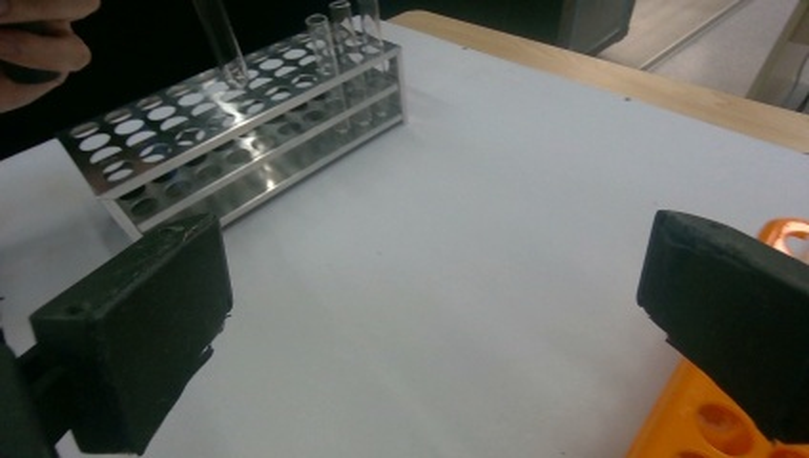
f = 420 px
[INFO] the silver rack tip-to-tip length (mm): 242
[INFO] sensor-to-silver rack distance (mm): 269
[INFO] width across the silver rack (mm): 98
